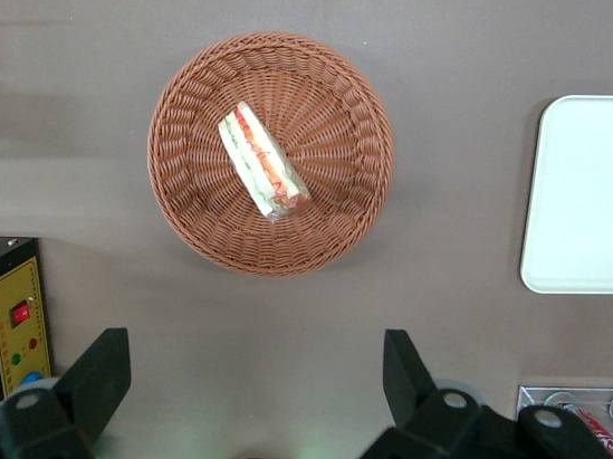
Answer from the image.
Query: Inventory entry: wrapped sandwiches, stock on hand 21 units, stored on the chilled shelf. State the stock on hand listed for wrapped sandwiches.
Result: The stock on hand is 21 units.
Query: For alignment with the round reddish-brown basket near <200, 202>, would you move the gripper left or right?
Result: left
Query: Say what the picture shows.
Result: The picture shows a wrapped sandwich in a round wicker basket on a grey surface, seen from above with black gripper fingers, a white tray and a yellow control box around it.
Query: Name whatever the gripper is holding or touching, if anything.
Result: Nothing; the gripper is empty.
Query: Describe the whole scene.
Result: A round woven basket with a wrapped sandwich in it sits on a plain grey surface, with a white tray off to the right. A yellow and black control box with a red switch is at the left edge, and a clear container holding something red and silver is at the lower right. Two black gripper fingers reach in from the bottom of the view.
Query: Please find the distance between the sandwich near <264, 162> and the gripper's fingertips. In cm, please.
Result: 32.6 centimeters
